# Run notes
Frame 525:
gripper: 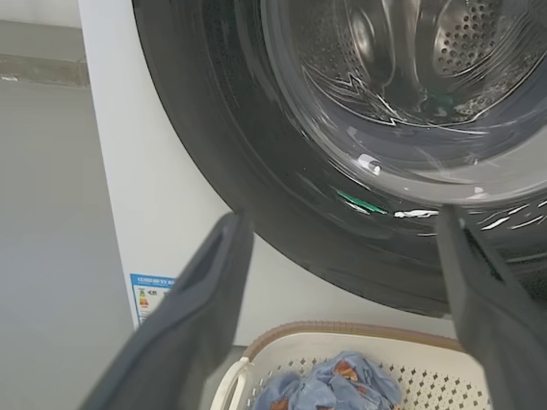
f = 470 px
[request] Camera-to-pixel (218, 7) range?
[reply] 0.351 m
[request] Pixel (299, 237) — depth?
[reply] 0.437 m
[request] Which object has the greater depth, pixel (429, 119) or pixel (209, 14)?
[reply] pixel (429, 119)
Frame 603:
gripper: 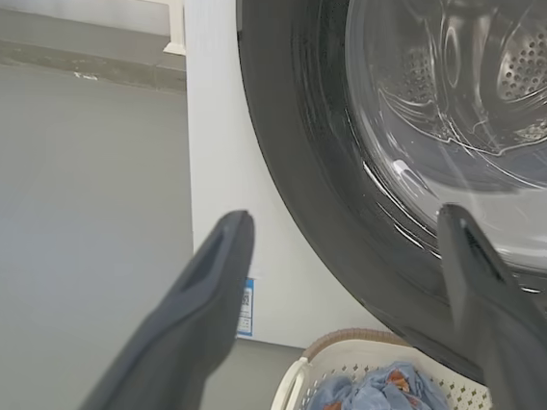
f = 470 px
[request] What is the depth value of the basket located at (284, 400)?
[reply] 0.442 m
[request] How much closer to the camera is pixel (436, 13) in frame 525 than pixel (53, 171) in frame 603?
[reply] 0.577 m
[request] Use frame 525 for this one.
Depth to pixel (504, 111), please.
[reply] 0.418 m
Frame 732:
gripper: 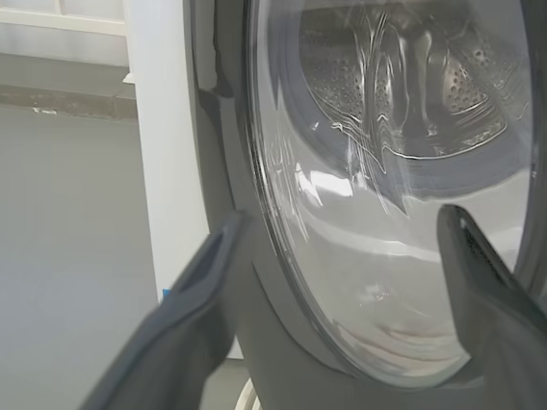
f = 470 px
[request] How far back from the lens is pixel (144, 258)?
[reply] 0.845 m
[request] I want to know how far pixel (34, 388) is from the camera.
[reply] 0.657 m
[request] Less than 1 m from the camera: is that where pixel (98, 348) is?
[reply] yes
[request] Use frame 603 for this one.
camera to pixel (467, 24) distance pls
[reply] 0.383 m
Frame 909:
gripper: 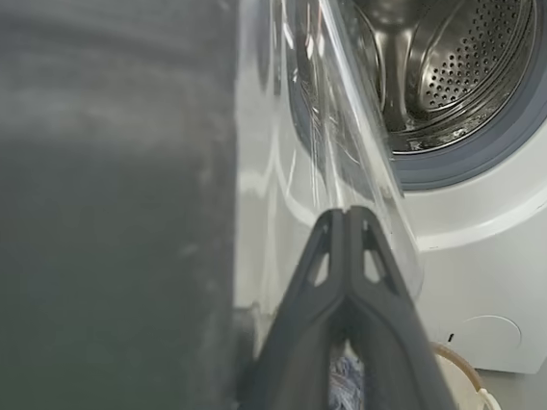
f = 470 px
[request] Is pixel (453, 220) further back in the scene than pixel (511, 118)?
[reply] yes
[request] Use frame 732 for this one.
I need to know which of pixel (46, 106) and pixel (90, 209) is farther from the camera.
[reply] pixel (46, 106)
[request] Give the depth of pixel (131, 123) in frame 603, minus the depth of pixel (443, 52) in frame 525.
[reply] 0.706 m
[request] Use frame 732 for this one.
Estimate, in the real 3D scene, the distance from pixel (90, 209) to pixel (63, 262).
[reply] 0.145 m
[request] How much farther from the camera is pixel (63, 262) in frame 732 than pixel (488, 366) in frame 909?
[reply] 0.182 m
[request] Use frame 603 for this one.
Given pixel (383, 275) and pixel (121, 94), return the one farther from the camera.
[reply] pixel (121, 94)
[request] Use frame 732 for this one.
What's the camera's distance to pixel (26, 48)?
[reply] 1.378 m
